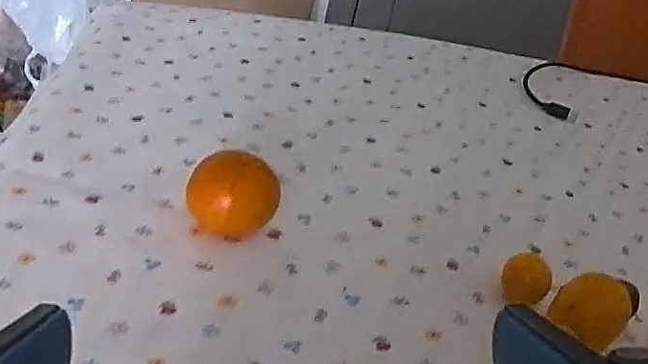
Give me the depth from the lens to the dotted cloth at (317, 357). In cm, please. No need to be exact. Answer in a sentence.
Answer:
The estimated depth of the dotted cloth at (317, 357) from the camera is 27 centimeters.
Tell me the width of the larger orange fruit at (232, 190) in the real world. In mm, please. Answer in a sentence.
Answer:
The width of the larger orange fruit at (232, 190) is 42 millimeters.
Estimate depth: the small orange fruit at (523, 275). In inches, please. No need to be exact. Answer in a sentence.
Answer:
From the viewpoint of this photo, the small orange fruit at (523, 275) is 12 inches away.
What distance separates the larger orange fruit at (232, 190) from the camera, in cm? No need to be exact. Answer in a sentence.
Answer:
From the viewpoint of this photo, the larger orange fruit at (232, 190) is 32 centimeters away.
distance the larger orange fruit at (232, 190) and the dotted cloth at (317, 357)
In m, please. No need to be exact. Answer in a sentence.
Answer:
A straight line from the larger orange fruit at (232, 190) to the dotted cloth at (317, 357) would be 0.09 meters long.
